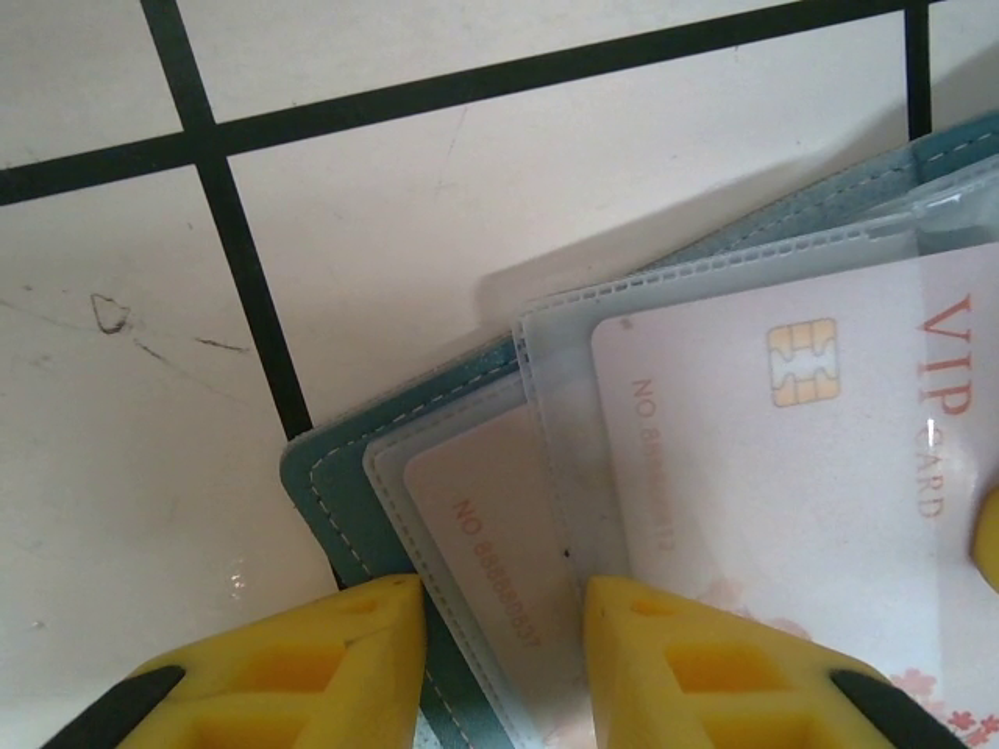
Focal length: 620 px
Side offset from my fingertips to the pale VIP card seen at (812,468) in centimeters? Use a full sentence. In the left-right direction, the pale VIP card seen at (812,468) is displaced from the claw by 4.2 centimeters to the right.
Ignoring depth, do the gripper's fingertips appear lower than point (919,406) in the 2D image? Yes.
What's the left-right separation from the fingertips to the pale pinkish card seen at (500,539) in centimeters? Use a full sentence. With respect to the gripper tips, the lateral displacement of the pale pinkish card seen at (500,539) is 0.1 centimeters to the left.
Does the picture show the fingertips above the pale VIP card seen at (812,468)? No.
